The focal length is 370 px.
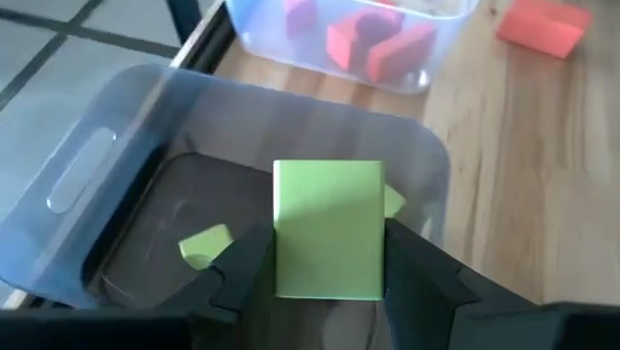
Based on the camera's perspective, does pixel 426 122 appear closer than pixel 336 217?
No

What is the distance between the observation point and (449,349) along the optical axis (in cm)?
6.5

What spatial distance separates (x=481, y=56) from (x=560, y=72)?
0.217 ft

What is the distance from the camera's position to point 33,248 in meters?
0.182

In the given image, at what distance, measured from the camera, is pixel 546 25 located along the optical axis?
12.61 inches

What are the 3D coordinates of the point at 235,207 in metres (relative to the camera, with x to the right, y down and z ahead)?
(-0.054, 0.023, 0.265)

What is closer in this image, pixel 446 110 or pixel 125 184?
pixel 125 184

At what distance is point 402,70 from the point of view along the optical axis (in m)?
0.299

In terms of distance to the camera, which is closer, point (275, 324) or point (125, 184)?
point (275, 324)

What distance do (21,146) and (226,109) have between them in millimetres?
1399

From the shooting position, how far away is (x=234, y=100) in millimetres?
232

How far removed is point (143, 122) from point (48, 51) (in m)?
1.680

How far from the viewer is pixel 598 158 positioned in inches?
11.14

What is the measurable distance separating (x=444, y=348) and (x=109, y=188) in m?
0.225

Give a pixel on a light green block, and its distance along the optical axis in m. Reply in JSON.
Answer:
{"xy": [328, 228], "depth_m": 0.099}

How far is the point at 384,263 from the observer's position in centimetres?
9.3

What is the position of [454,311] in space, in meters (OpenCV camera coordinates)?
(0.024, 0.023, 0.063)

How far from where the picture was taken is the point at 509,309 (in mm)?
62

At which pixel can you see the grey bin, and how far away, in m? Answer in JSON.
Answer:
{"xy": [95, 183], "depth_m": 0.219}
